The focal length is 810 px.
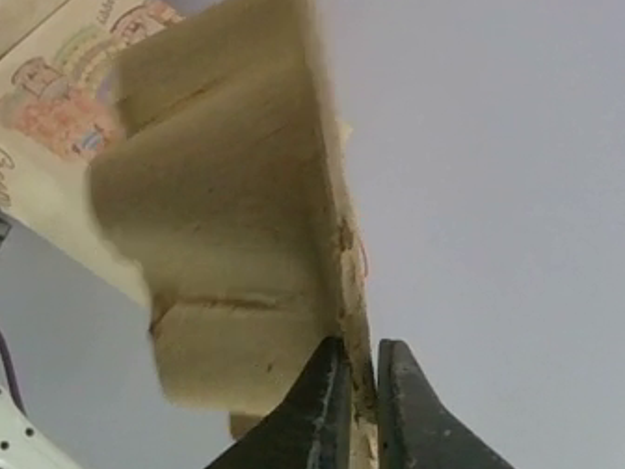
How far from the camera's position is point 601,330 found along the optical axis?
883mm

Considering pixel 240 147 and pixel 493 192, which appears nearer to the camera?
pixel 240 147

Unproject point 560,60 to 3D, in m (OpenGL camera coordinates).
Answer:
(0.268, 0.188, -0.854)

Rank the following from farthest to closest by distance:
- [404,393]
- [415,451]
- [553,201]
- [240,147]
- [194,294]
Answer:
[553,201]
[194,294]
[240,147]
[404,393]
[415,451]

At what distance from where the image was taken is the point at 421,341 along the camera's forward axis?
0.901m

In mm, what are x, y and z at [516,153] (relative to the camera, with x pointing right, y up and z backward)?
(223, 89, -869)

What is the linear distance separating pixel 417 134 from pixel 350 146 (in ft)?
0.243

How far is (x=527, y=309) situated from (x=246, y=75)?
774mm

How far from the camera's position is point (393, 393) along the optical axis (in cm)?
10.9

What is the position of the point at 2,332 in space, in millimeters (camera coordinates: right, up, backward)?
(-353, -112, -939)

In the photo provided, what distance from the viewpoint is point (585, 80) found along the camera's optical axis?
0.855 metres

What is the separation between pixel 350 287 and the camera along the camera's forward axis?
5.67 inches

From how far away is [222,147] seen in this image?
0.162 m

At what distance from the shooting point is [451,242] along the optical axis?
88.6cm

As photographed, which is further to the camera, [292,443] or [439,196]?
[439,196]

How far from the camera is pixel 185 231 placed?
17.0 centimetres

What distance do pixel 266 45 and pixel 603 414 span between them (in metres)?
0.840

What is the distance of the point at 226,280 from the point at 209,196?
0.019m

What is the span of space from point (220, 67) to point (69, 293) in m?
0.803

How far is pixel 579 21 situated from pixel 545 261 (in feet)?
0.859

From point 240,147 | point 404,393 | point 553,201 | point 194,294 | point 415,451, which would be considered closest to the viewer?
point 415,451

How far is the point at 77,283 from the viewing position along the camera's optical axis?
0.926 m
